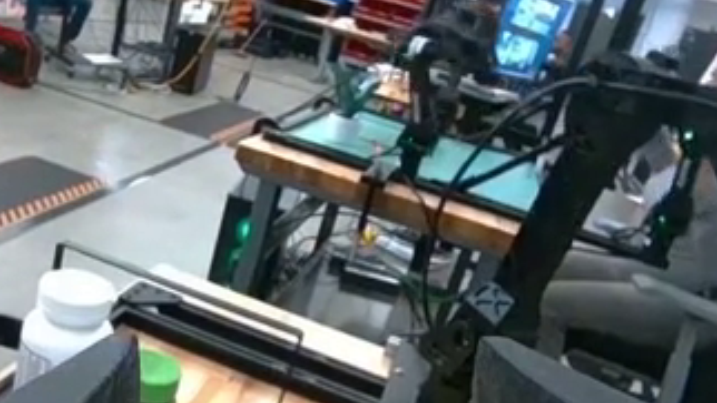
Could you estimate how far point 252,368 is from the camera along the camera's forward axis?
77.2 centimetres

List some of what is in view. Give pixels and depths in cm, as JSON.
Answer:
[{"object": "white-capped bottle", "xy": [67, 321], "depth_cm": 46.5}]

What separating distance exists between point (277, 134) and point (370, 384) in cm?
121.3

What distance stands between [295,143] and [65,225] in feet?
5.053

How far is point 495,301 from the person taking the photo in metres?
0.699

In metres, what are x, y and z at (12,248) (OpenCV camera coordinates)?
(-1.357, 0.180, 2.661)

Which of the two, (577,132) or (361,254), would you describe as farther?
(361,254)

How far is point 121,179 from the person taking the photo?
12.197 ft

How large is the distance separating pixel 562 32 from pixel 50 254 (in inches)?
86.23

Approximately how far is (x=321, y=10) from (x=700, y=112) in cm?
498.6

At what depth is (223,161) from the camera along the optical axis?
4507mm

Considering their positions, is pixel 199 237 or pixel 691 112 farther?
pixel 199 237

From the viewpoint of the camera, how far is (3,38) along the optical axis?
4.763 metres

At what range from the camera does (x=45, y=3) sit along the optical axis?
5053 mm

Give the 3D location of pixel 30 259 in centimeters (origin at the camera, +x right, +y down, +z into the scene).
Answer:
(-125.9, 21.9, 261.0)

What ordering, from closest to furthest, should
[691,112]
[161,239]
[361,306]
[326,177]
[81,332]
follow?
[81,332] < [691,112] < [326,177] < [361,306] < [161,239]

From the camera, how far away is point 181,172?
4109 mm

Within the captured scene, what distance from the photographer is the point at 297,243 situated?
2.698m
